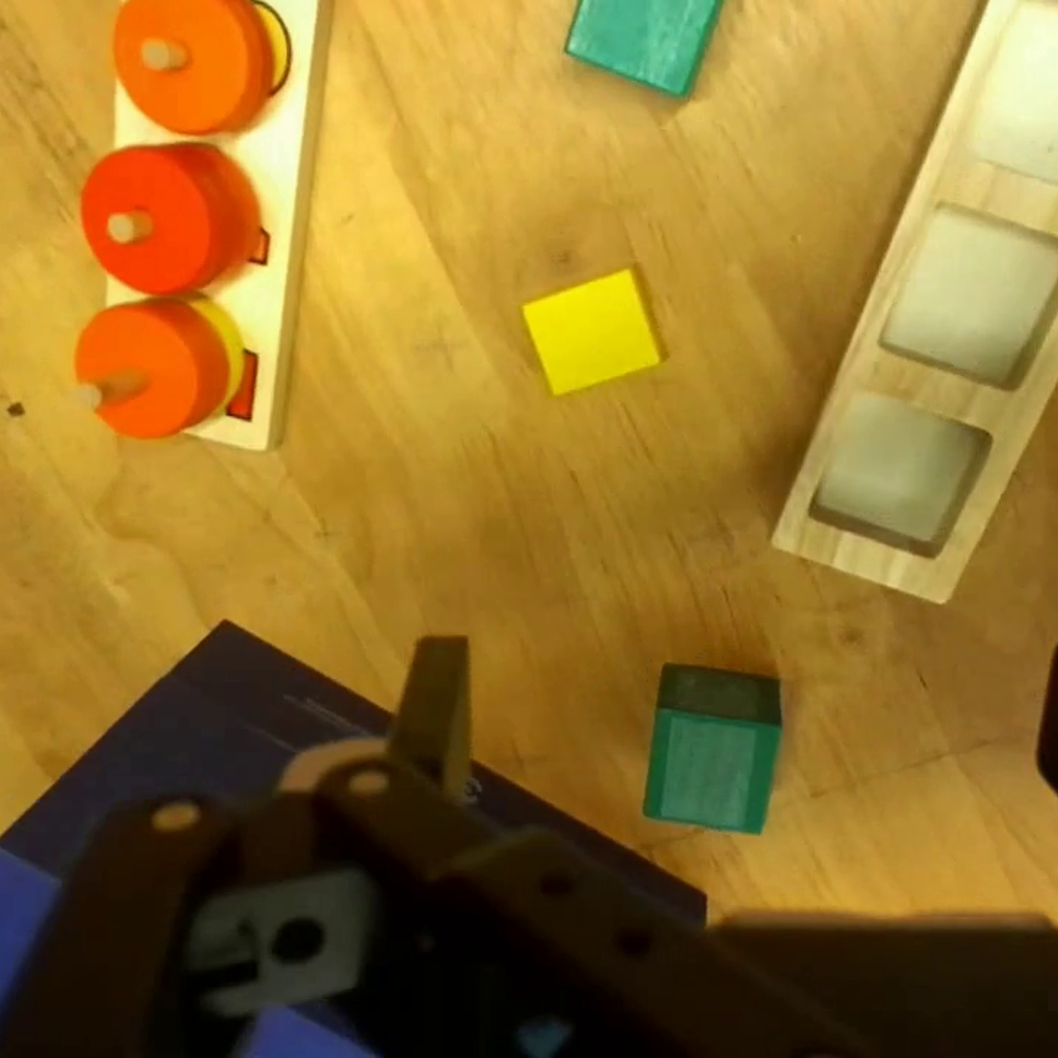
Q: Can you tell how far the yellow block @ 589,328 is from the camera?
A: 29.7 centimeters, roughly.
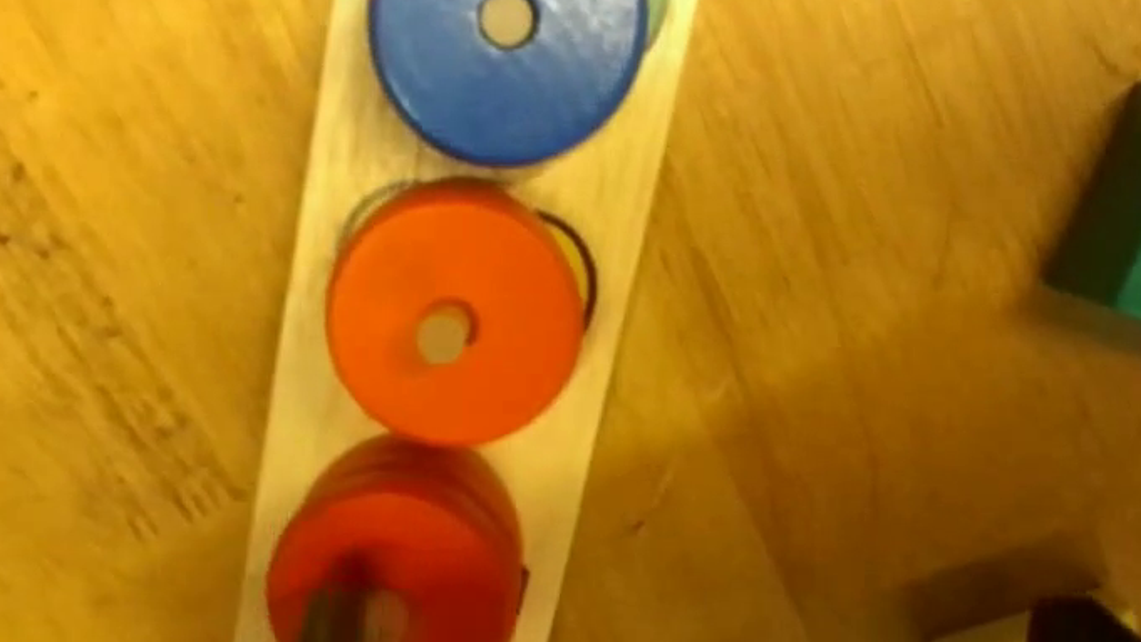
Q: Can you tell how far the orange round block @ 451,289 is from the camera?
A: 17.1 centimeters, roughly.
